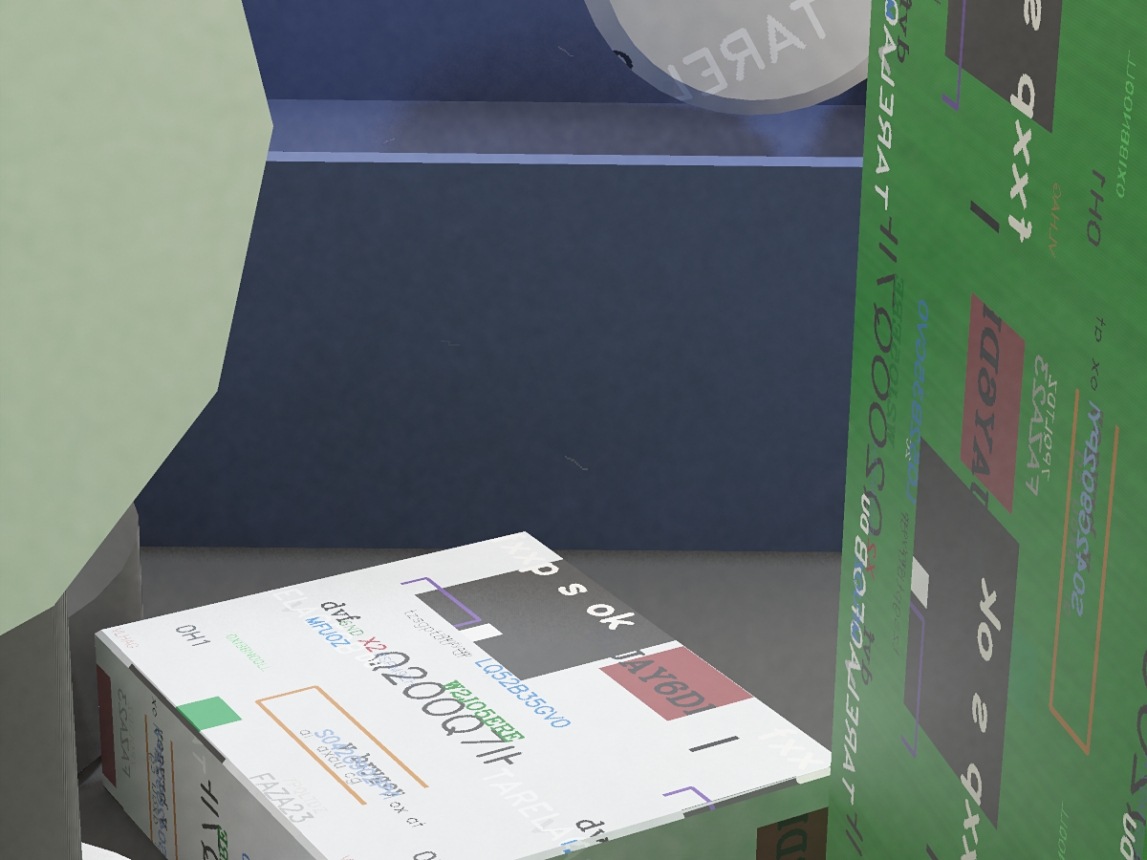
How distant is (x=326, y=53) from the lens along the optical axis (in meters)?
0.80

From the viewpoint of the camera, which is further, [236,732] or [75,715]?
[75,715]

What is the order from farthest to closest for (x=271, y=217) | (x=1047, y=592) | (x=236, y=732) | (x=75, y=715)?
(x=271, y=217) → (x=75, y=715) → (x=236, y=732) → (x=1047, y=592)

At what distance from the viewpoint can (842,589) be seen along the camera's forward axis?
0.38 metres

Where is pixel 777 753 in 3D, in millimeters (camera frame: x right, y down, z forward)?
(29, 46, 406)

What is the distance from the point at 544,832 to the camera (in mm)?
384

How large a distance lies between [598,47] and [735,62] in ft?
0.47

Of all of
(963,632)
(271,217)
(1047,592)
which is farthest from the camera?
(271,217)

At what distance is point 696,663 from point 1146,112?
17.5cm

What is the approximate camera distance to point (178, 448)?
528mm

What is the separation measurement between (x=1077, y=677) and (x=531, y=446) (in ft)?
0.78

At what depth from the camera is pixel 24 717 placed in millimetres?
284

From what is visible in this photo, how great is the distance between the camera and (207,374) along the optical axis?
24.0 cm

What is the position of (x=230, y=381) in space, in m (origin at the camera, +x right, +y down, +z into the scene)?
(-0.062, -0.009, 0.523)

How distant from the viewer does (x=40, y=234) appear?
0.23 metres

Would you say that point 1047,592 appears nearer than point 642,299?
Yes

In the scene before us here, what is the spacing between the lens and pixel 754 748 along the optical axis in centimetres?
40.7

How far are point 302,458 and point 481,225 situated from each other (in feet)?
0.18

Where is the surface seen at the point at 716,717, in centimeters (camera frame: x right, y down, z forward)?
(2.1, 4.2, 41.5)

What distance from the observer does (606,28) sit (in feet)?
2.17

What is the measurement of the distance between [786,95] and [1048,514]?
37.1 cm
